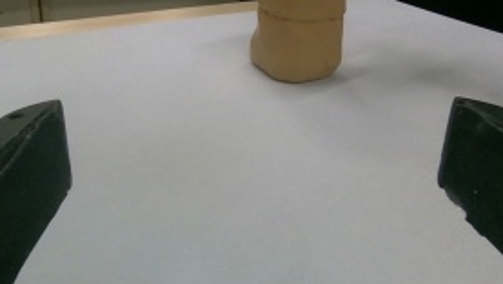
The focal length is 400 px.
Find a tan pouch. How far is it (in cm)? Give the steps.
Position in the image: (298, 33)
Opposite edges: (256, 28), (342, 35)
Size in pixels = sqrt((342 - 256)**2 + (35 - 28)**2) = 86 px
True size ~ 7.7 cm
Distance from the camera = focal length * true size / size in pixels = 400 * 7.7 / 86 = 35.8 cm
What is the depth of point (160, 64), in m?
0.36
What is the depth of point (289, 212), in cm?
21.3
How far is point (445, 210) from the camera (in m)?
0.23
